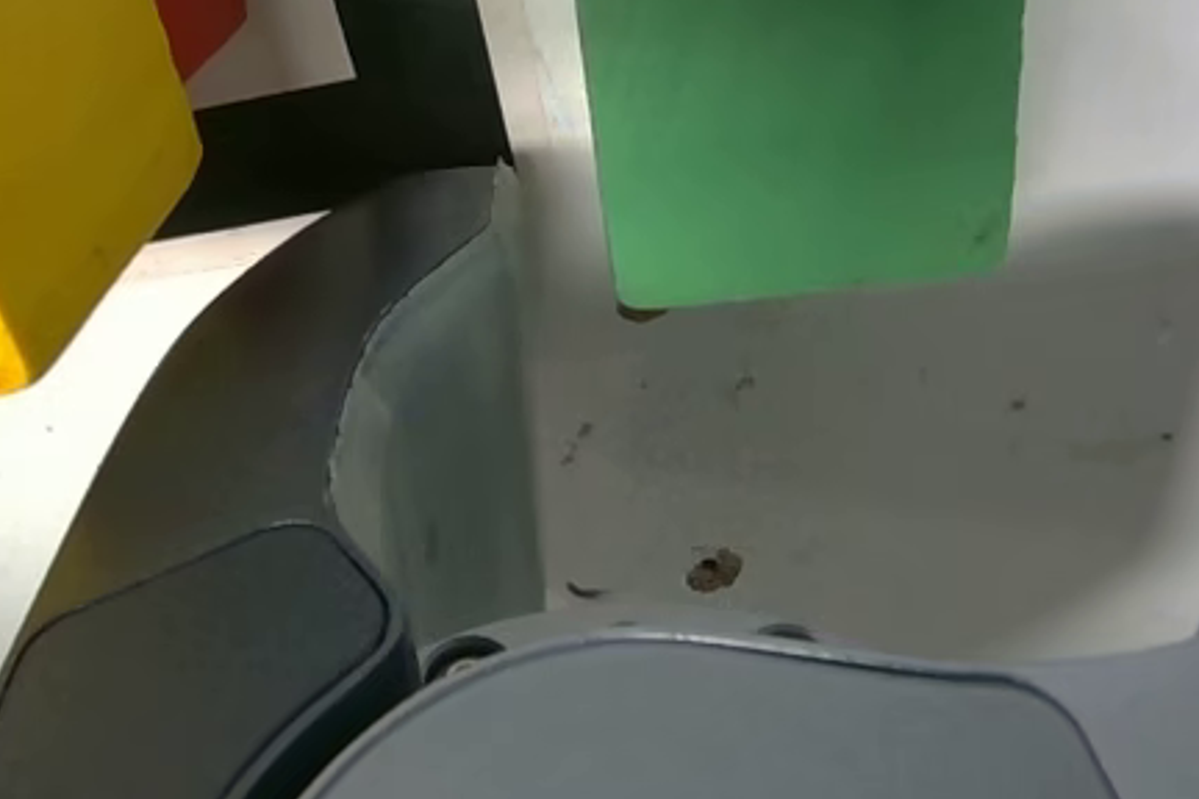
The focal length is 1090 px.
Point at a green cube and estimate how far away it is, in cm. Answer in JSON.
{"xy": [800, 6], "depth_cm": 9.9}
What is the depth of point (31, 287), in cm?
7.5
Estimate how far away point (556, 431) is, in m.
0.172
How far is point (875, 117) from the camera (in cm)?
10.3
